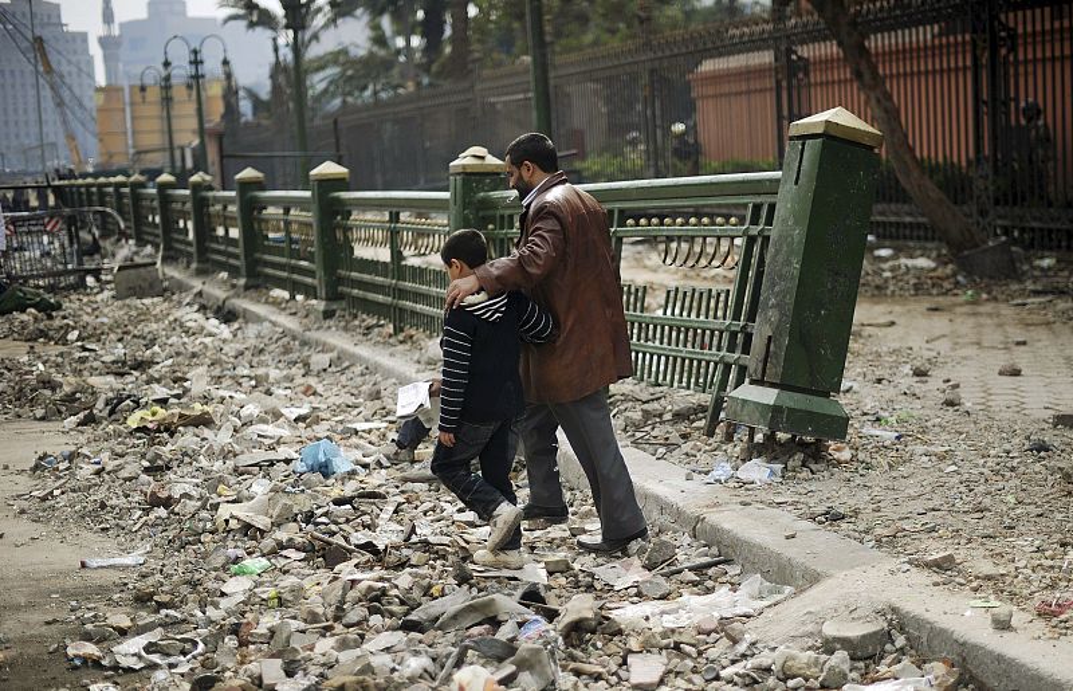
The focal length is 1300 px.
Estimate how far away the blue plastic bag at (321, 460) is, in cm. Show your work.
Opposite edges: (297, 459), (354, 468)
Real size ≈ 31.5 cm
Size in the image = sqrt((354 - 297)^2 + (468 - 459)^2) = 58 px
Distance from the camera = focal length * real size / size in the image = 1300 * 31.5 / 58 = 706.0 cm
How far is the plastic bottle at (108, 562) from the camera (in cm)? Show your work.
Opposite edges: (80, 565), (145, 559)
Real size ≈ 28.4 cm
Size in the image = sqrt((145 - 80)^2 + (565 - 559)^2) = 65 px
Distance from the camera = focal length * real size / size in the image = 1300 * 28.4 / 65 = 568.0 cm
